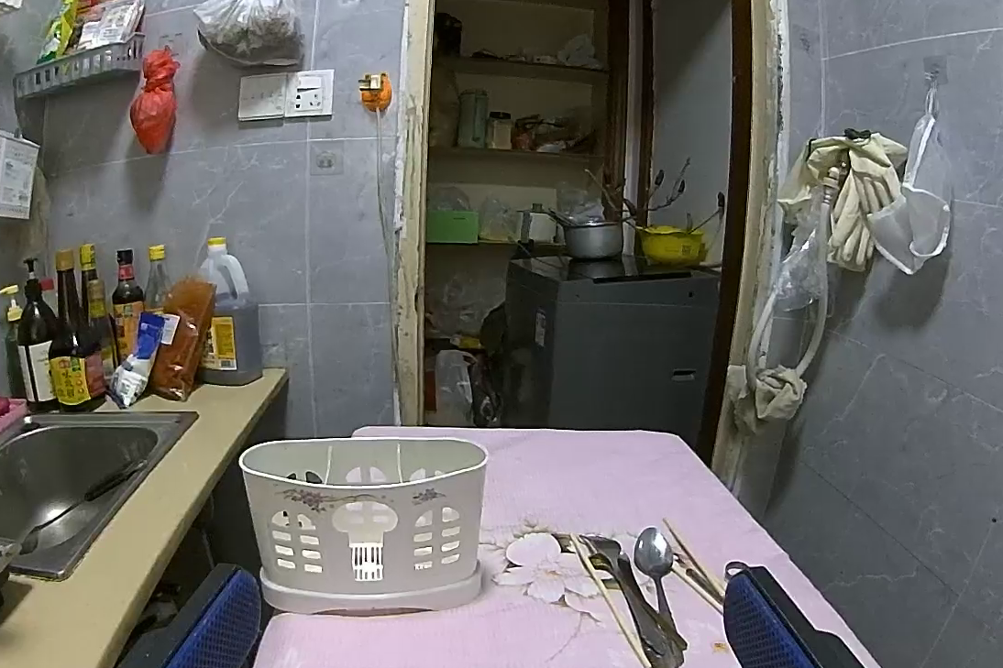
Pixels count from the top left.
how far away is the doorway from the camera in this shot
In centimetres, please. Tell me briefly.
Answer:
Measured from the camera, the doorway is 207.0 cm away.
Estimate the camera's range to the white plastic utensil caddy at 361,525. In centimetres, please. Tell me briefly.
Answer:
The depth of the white plastic utensil caddy at 361,525 is 39.0 cm.
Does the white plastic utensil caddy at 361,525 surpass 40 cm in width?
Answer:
nope
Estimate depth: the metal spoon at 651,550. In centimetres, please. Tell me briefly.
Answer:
The metal spoon at 651,550 is at a depth of 49.1 cm.
